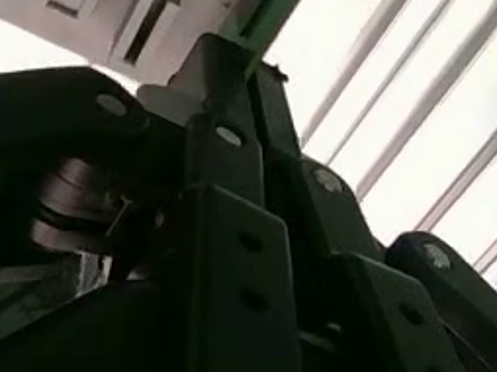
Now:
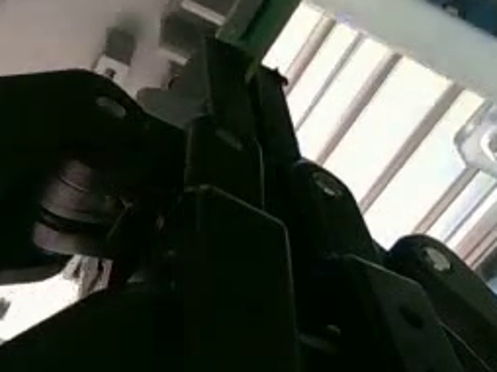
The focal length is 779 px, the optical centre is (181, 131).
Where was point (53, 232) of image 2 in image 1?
on the gripper
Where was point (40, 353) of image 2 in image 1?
on the gripper
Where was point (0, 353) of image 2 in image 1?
on the gripper
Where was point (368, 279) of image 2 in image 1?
on the gripper
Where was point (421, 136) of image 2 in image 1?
out of view
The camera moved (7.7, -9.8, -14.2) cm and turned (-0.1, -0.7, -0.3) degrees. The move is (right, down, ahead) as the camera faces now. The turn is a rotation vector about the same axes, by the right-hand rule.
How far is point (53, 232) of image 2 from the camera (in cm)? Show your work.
Same point in image 1: it moves with the camera, so can't triangulate
Depth: about 11.3 cm
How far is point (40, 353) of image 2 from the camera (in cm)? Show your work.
Same point in image 1: it moves with the camera, so can't triangulate
Depth: about 7.5 cm
